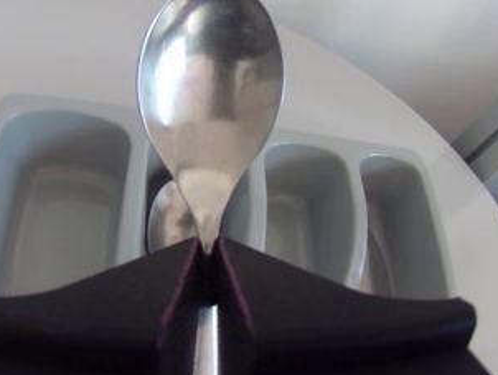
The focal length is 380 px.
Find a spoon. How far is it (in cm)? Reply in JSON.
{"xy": [211, 55], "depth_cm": 9.2}
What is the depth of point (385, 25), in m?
0.48
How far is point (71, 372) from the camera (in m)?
0.04
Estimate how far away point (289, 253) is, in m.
0.24
